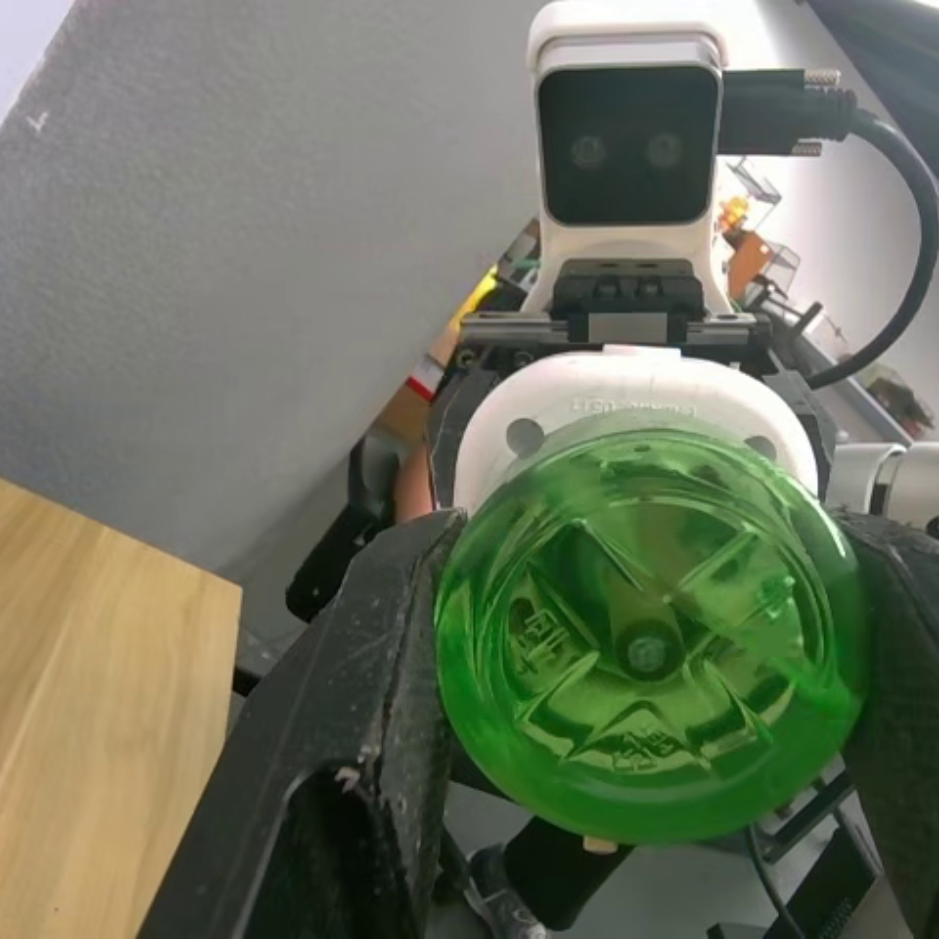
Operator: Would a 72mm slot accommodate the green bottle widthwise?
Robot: Yep
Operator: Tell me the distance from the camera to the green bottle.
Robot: Close to 82mm.
